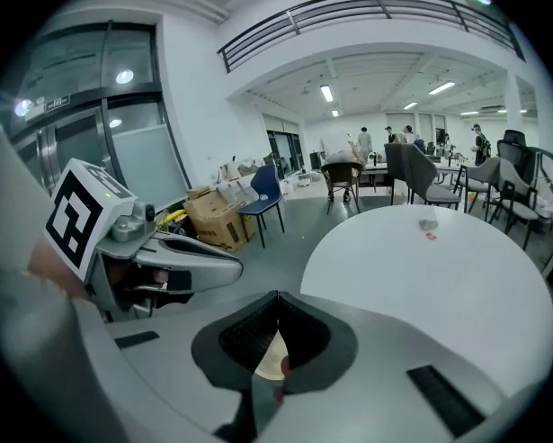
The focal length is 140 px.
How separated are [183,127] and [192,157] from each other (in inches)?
19.58

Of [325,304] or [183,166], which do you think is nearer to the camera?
[325,304]

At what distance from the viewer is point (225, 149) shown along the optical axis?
7.624 ft

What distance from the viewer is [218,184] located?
1.777 metres

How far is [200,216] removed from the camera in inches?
61.73

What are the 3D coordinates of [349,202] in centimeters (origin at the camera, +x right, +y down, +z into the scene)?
(119.8, -32.0, 206.2)

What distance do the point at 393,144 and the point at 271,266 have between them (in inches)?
73.33

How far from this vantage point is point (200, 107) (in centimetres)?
173.0

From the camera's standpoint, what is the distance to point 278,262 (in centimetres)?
127.1

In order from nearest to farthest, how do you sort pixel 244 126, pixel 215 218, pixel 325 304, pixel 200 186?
pixel 325 304
pixel 215 218
pixel 200 186
pixel 244 126

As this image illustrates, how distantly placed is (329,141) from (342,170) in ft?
1.379

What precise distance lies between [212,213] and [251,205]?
0.505m

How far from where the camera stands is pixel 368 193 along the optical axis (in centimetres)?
208.3

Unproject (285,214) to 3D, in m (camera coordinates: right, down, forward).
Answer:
(0.149, -0.112, 2.240)

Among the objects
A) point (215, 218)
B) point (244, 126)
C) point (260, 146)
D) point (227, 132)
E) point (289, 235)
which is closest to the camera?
point (215, 218)

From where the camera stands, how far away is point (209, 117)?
1936 mm

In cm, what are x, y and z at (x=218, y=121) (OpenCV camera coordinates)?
(-109.0, -189.5, 211.2)

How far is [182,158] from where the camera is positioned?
5.930 ft

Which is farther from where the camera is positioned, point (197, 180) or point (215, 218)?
point (197, 180)

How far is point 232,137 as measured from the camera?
2443mm

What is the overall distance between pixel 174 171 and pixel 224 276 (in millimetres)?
2538

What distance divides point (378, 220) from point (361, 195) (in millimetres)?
2285

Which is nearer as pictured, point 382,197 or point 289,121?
point 382,197
